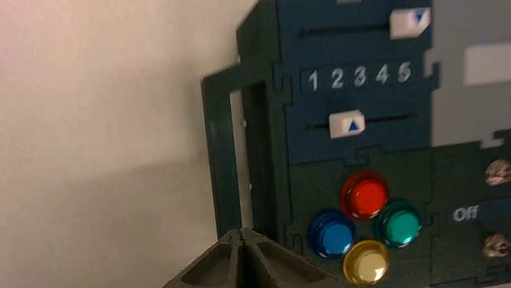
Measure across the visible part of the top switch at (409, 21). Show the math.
True span ~ 1.6 cm
Endpoints: (409, 9), (411, 38)
Apparent span = sqrt((411 - 409)**2 + (38 - 9)**2) = 29 px
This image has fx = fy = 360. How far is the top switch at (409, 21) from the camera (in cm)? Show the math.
Depth = focal length * true span / apparent span = 360 * 1.6 / 29 = 19.9 cm
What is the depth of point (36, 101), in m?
0.26
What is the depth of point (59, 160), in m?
0.26
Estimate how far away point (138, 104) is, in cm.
26.2
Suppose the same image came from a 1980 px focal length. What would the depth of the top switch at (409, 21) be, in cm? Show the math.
Depth = focal length * true span / apparent span = 1980 * 1.6 / 29 = 109.2 cm
